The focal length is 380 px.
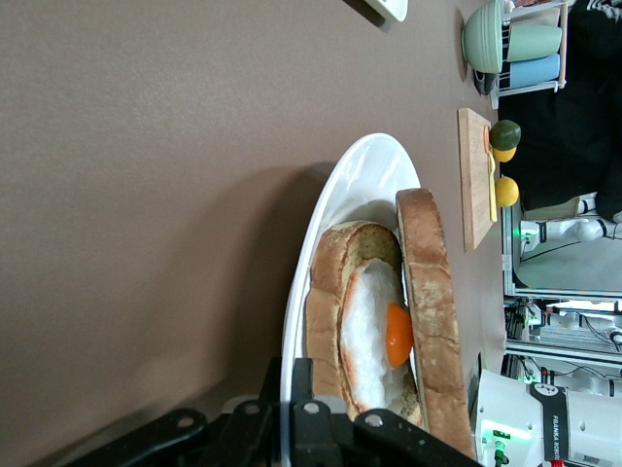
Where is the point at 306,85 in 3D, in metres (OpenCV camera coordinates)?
(-0.004, -0.086, 0.212)

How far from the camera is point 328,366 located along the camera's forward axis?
0.169m

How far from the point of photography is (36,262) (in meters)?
0.096

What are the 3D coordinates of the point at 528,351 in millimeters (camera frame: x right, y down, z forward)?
(745, 396, 1298)

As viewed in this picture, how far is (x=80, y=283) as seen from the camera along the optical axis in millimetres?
106

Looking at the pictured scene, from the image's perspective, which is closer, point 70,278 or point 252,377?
point 70,278

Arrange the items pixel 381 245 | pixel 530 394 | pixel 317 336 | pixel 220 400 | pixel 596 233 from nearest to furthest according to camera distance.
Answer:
pixel 220 400, pixel 317 336, pixel 381 245, pixel 530 394, pixel 596 233

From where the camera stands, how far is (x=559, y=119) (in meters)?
1.044

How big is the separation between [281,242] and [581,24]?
3.687 feet

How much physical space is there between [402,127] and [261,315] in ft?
0.843

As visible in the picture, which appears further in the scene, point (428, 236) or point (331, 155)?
point (331, 155)

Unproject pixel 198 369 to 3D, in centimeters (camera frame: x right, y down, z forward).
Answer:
(-4.4, 5.0, 14.2)

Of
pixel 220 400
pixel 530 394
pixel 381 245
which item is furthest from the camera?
pixel 530 394

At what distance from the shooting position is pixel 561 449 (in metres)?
0.621

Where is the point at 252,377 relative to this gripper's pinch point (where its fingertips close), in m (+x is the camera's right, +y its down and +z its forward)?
(-0.017, 0.001, 0.004)

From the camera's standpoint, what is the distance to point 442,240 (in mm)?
179

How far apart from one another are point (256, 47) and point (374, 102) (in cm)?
14.7

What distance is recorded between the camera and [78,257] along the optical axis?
105mm

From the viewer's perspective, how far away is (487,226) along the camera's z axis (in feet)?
2.626

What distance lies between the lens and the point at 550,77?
2.990 ft

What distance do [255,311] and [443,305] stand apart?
0.085m

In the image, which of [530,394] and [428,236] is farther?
[530,394]

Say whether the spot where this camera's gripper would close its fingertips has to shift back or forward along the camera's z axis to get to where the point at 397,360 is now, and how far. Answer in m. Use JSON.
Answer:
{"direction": "forward", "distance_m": 0.038}

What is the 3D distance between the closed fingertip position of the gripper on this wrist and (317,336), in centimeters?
2.2

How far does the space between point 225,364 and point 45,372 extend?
6.8cm

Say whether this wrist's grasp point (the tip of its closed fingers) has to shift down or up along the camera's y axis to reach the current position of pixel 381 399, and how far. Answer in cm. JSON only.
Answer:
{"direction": "down", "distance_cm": 2.1}

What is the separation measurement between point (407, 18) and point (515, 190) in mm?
739
